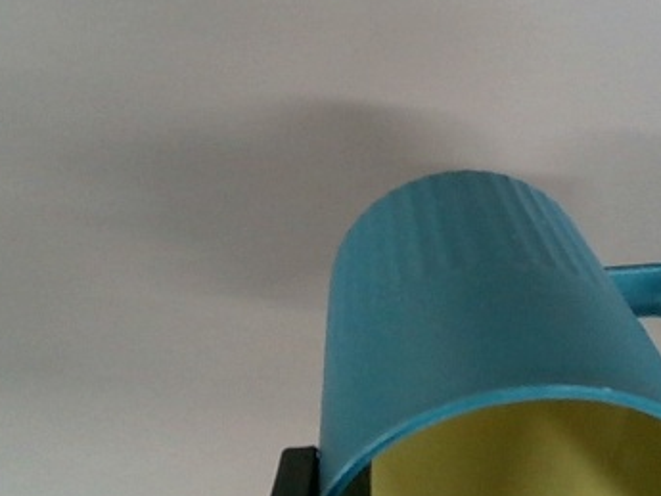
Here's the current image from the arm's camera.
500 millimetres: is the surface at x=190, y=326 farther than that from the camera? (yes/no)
no
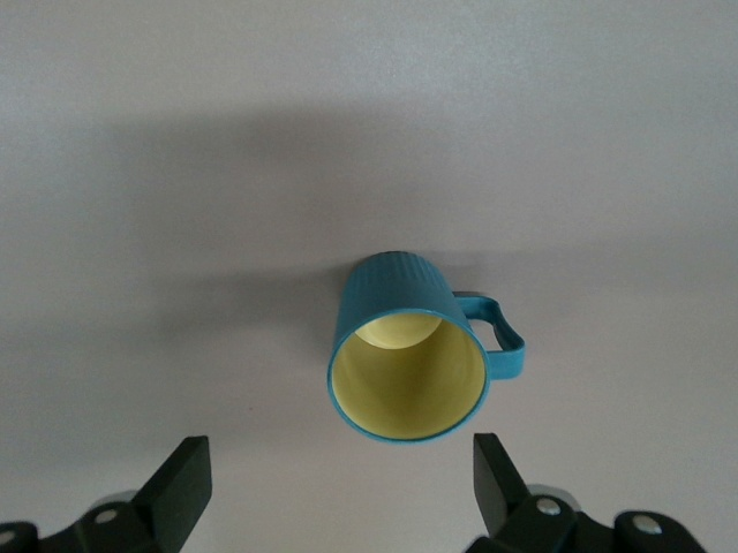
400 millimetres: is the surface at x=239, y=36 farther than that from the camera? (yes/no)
no
